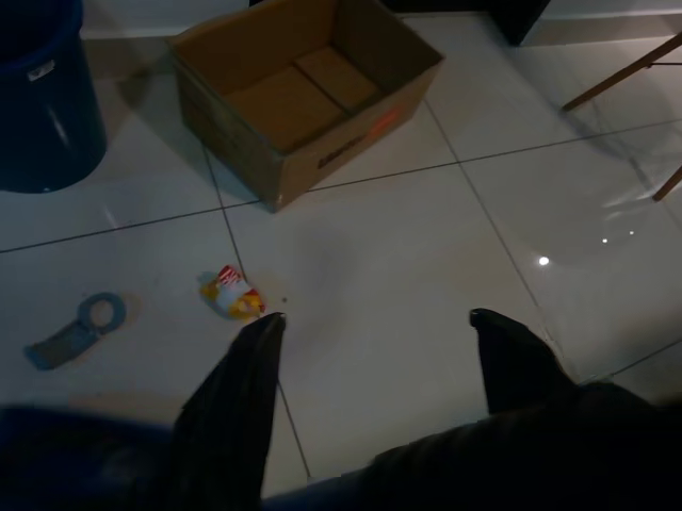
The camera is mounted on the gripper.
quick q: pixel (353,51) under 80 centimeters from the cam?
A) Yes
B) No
B) No
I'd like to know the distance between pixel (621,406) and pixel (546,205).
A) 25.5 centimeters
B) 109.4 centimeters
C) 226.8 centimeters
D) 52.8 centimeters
B) 109.4 centimeters
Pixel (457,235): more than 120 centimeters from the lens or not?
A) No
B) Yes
A) No
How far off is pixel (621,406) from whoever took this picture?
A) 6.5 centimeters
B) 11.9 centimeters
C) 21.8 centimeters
A) 6.5 centimeters
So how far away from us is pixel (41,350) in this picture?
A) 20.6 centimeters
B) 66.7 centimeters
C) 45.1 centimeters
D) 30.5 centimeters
B) 66.7 centimeters
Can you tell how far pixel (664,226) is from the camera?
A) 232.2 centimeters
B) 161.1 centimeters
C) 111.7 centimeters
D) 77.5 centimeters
C) 111.7 centimeters
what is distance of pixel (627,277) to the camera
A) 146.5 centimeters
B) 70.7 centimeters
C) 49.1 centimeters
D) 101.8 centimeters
D) 101.8 centimeters
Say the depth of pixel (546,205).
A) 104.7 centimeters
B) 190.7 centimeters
A) 104.7 centimeters
